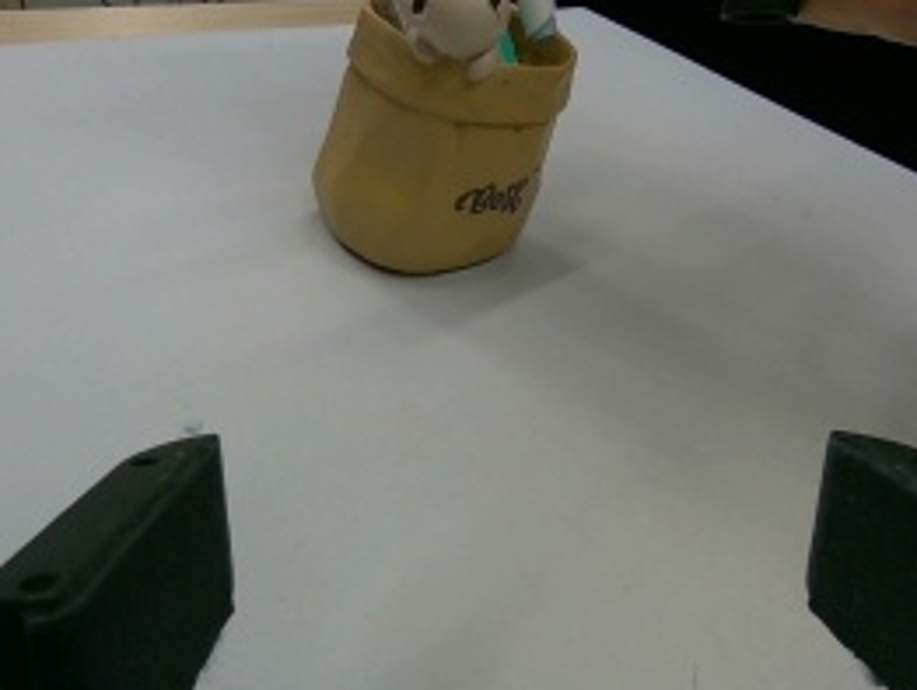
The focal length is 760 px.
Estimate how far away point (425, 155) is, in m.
0.248
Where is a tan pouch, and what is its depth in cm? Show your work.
Pixel: (446, 159)
Edge pixels: (333, 113), (542, 172)
Size in pixels = √((542 − 333)² + (172 − 113)²) = 217 px
True size ≈ 7.6 cm
Depth = focal length × true size / size in pixels = 760 × 7.6 / 217 = 26.6 cm
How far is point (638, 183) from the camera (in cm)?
39.3
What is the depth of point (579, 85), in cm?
48.7
